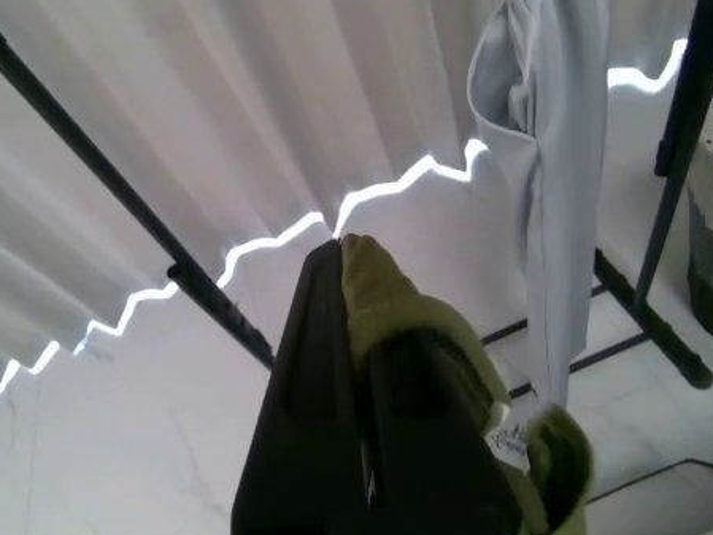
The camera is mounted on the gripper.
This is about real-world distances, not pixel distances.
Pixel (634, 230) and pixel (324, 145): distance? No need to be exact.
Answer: 0.8 m
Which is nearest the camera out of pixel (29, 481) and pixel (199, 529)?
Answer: Pixel (199, 529)
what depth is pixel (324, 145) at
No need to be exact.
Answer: 1.4 m
